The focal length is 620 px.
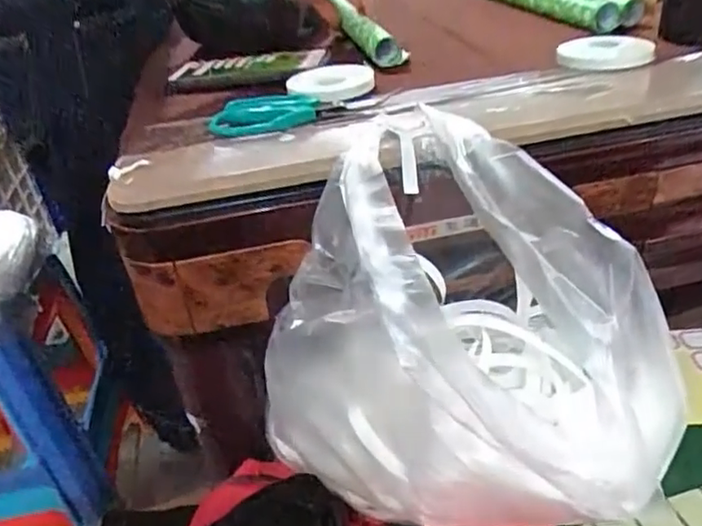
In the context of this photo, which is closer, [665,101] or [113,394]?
[665,101]

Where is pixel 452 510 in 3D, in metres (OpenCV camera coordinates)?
(0.059, 0.146, 0.360)

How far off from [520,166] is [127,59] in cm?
59.0

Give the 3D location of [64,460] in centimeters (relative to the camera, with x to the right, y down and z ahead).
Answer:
(-42.5, 29.4, 91.0)

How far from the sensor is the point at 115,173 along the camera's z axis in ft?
1.511

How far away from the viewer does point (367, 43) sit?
2.187 feet

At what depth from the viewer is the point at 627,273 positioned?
305 mm

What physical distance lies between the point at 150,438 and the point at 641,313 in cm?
105.3

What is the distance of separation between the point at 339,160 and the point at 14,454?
1.196m

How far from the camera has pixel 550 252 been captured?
0.327 m

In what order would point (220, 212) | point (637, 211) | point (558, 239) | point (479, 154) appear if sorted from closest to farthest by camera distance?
point (558, 239) → point (479, 154) → point (220, 212) → point (637, 211)

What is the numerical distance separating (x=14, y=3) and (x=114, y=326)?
21.26 inches

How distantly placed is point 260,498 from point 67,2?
2.025 ft

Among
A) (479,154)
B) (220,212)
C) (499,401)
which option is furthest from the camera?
(220,212)

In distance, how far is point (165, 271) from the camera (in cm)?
45.1

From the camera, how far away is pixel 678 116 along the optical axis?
475 millimetres

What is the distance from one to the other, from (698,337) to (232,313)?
0.460 m

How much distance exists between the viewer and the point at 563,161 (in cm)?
47.7

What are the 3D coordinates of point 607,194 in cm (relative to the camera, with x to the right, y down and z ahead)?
(20.6, -5.5, 50.2)

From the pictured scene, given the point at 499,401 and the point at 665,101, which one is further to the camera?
the point at 665,101

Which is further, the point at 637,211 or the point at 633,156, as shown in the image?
the point at 637,211

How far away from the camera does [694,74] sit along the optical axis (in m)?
0.502

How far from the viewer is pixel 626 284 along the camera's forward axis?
0.999ft
